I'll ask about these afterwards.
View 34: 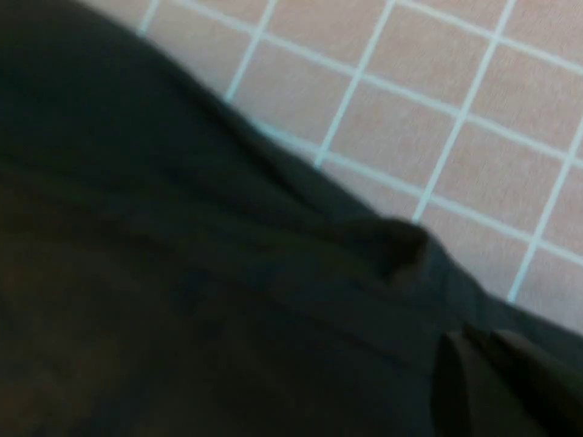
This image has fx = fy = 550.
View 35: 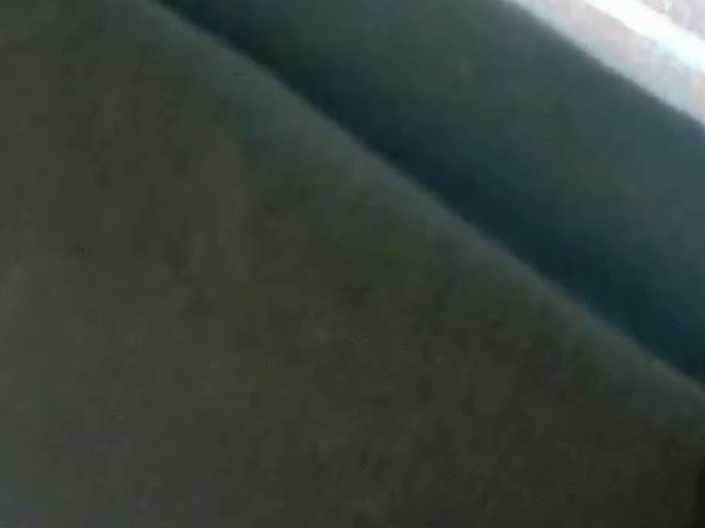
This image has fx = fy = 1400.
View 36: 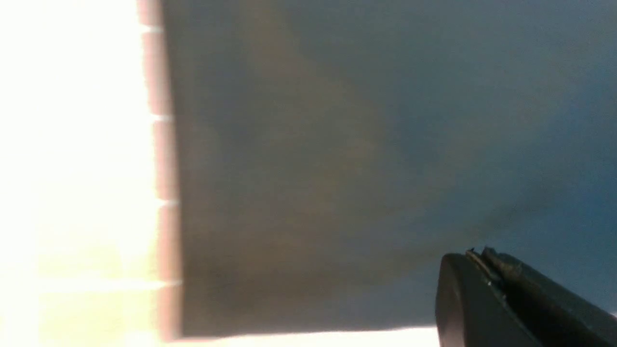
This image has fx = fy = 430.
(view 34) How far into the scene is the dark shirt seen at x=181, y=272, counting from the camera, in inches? 9 inches
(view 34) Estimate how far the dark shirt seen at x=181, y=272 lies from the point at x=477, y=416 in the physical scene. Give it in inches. 7 inches
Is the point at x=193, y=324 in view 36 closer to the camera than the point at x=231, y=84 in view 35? no
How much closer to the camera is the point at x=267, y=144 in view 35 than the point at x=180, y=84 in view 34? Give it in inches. 4 inches
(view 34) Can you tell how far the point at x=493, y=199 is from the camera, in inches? 9 inches
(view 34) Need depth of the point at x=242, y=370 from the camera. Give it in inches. 9 inches
